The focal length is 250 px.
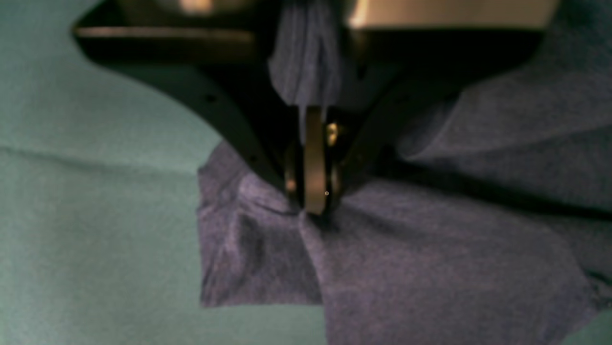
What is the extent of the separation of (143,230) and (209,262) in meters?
0.041

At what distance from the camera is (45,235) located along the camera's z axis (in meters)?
0.138

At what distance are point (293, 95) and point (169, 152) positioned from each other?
0.078 m

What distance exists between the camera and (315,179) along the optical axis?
9.6 centimetres

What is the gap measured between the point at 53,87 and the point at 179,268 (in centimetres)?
12.0

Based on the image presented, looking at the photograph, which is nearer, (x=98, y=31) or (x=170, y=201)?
(x=98, y=31)

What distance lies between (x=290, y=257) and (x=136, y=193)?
94mm

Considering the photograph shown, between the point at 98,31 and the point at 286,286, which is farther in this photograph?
the point at 286,286

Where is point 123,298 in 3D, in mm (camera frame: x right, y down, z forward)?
(-102, 70, 144)

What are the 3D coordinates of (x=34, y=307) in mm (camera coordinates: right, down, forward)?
(-153, 76, 138)

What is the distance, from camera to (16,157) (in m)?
0.136

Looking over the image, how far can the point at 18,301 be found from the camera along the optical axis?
137mm

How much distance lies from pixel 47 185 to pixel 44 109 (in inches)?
1.63

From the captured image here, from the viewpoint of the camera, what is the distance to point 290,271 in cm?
14.9

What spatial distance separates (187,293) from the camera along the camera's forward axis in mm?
148

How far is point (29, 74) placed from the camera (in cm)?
13.6

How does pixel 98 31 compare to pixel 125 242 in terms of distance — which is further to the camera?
pixel 125 242

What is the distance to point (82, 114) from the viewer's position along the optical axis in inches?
5.48

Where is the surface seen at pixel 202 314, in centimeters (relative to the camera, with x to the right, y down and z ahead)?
(-5.9, 8.2, 14.9)

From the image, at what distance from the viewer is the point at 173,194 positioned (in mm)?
145
